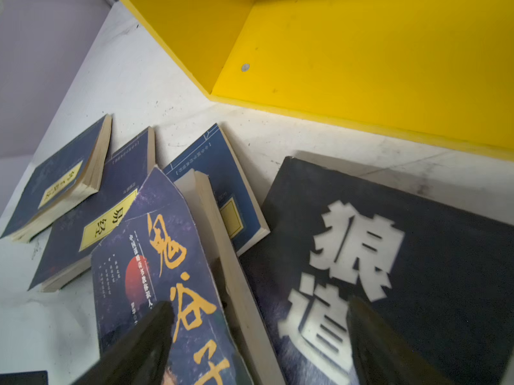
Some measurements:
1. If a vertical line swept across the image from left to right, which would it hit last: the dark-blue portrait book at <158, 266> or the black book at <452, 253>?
the black book
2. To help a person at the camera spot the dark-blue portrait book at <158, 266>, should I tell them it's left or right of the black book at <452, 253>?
left
